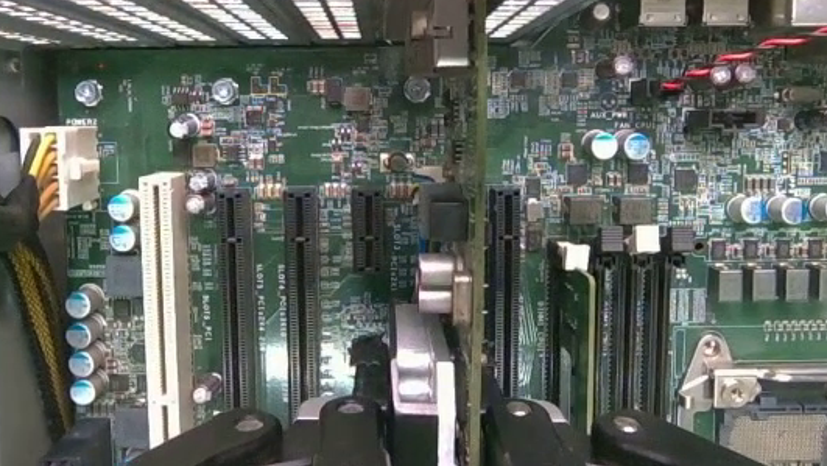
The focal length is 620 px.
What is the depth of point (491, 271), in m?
0.186
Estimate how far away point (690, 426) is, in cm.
19.4
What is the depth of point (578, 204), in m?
0.186
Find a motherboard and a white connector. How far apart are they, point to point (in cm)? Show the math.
Motherboard: pixel (721, 204), depth ≈ 19.1 cm
White connector: pixel (78, 165), depth ≈ 17.1 cm
Offset across the image ≈ 19.2 cm
Depth offset = 19.1 - 17.1 = 2.0 cm
Straight-line distance = √(offset across the image² + depth offset²) = √(19.2² + 2.0²) = 19.3 cm
